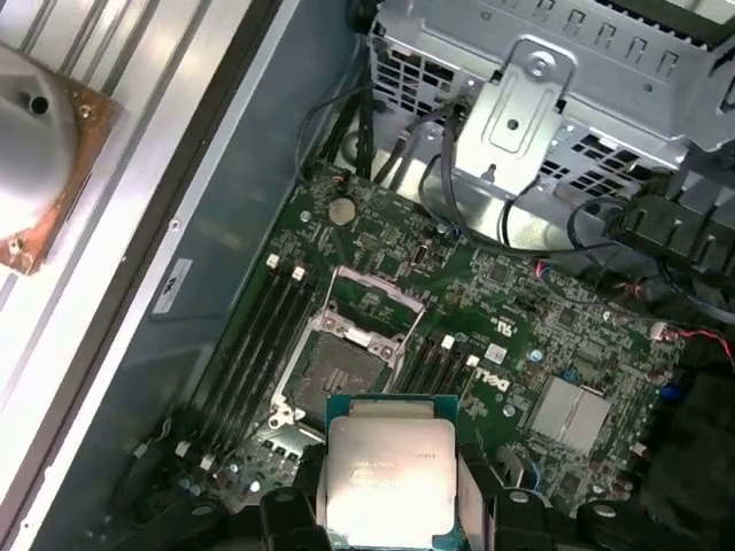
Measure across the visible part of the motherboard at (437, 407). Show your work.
Real size ≈ 30.9 cm
Endpoints: (235, 314), (630, 496)
Size in the image = √((630 − 235)² + (496 − 314)²) = 435 px
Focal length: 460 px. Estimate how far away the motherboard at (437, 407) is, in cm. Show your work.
Depth = focal length × real size ÷ size in the image = 460 × 30.9 ÷ 435 = 32.7 cm
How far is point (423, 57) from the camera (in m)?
0.27
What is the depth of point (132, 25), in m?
0.37
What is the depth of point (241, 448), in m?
0.33
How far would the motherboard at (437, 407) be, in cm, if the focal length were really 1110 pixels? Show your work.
Depth = focal length × real size ÷ size in the image = 1110 × 30.9 ÷ 435 = 78.8 cm
